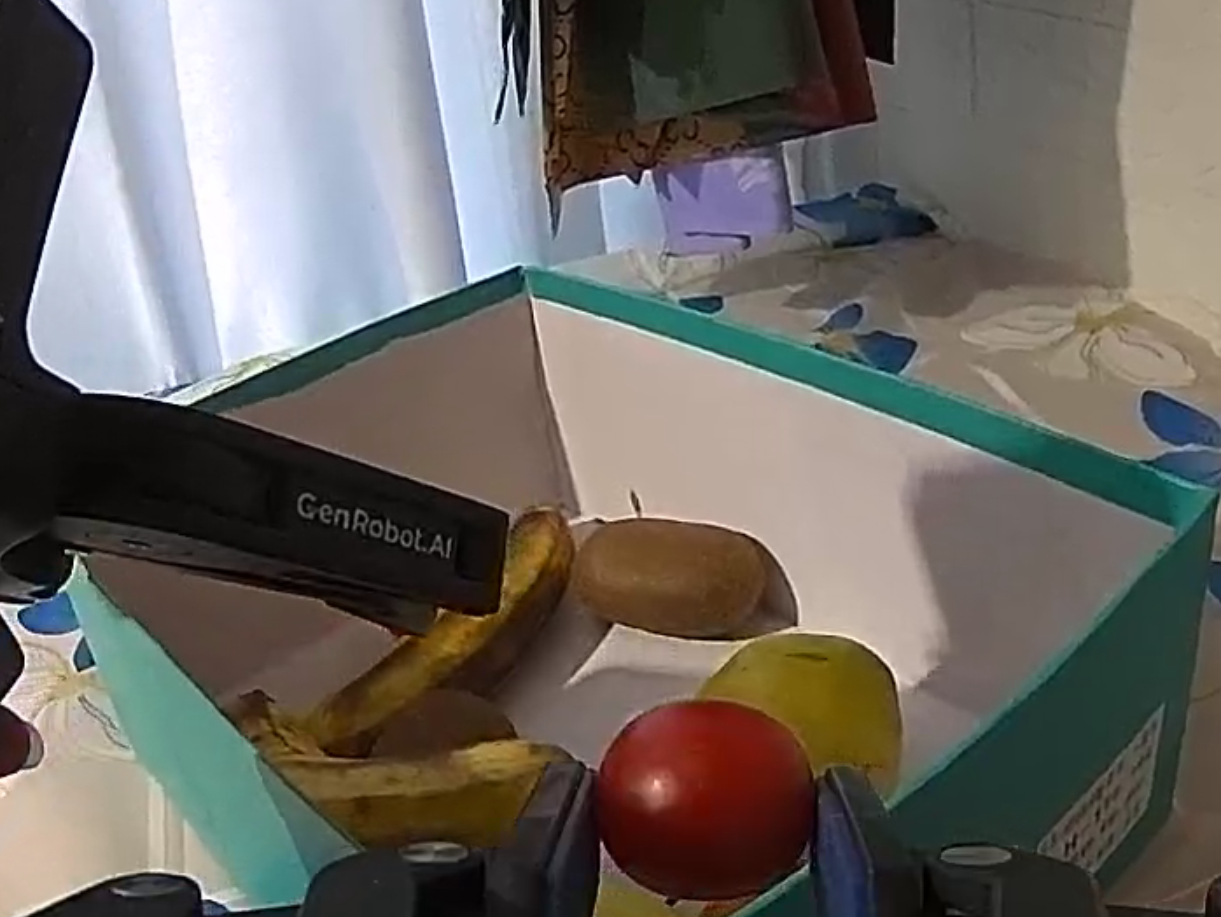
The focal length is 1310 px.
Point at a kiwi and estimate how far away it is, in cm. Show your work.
Location: (697, 580)
Opposite edges: (574, 565), (766, 590)
Apparent size = sqrt((766 - 574)^2 + (590 - 565)^2) = 194 px
Actual size ≈ 6.7 cm
Distance = focal length * actual size / apparent size = 1310 * 6.7 / 194 = 45.2 cm
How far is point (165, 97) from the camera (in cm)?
65.8
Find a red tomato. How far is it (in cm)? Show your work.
Location: (705, 802)
Opposite edges: (705, 700), (705, 900)
Apparent size = 900 - 700 = 200 px
Actual size ≈ 2.1 cm
Distance = focal length * actual size / apparent size = 1310 * 2.1 / 200 = 13.8 cm
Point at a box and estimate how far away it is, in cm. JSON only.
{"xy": [1027, 580], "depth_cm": 36.5}
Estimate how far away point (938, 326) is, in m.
0.658
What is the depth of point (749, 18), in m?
0.484
